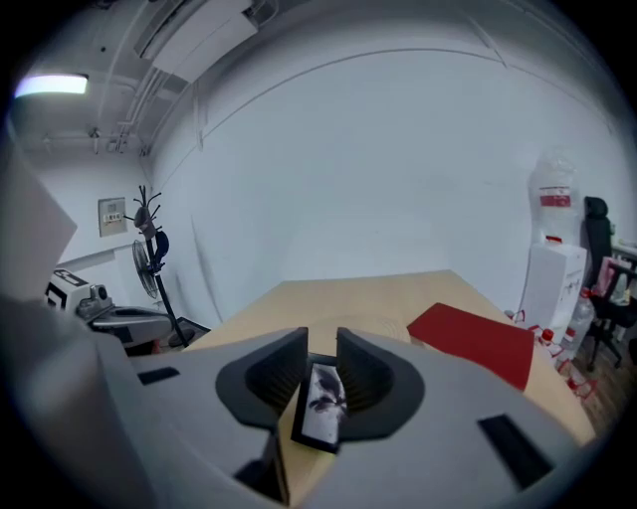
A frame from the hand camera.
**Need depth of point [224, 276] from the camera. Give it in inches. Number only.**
47.7

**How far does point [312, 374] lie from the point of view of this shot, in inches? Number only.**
7.9

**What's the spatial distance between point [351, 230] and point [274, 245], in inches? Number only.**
20.1

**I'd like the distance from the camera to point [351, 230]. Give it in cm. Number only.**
78.8

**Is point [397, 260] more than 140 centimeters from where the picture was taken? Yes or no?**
No

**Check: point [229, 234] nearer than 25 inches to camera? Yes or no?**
No

